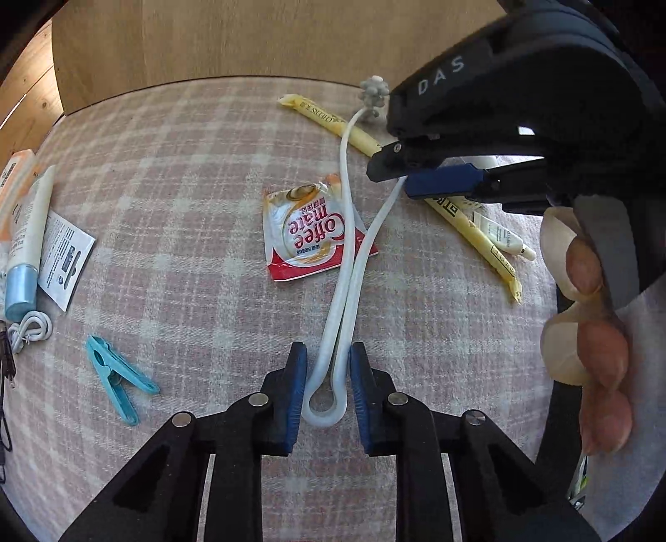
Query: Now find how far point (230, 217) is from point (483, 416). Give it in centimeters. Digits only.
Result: 15.7
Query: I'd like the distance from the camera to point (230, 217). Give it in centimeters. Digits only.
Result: 14.1
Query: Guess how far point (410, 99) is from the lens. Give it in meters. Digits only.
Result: 0.066
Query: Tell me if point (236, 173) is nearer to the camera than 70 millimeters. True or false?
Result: false
